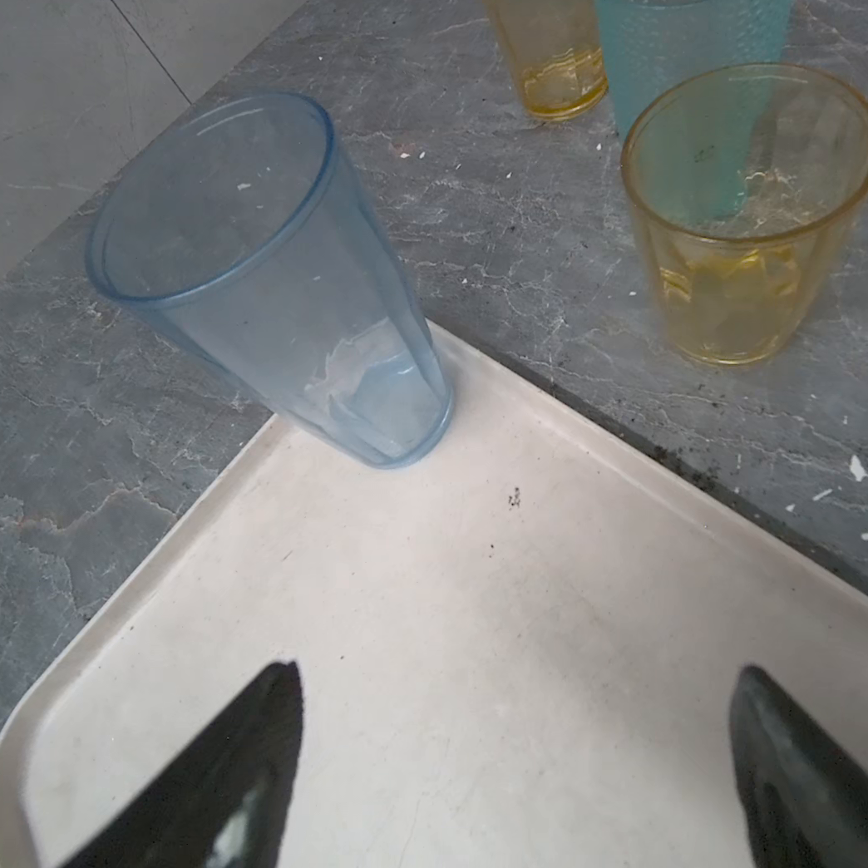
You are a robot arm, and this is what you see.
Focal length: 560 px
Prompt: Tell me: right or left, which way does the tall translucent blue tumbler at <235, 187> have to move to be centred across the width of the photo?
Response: right

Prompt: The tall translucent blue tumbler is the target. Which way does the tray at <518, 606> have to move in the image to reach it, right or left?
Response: left

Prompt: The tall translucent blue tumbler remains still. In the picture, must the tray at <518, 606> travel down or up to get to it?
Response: up

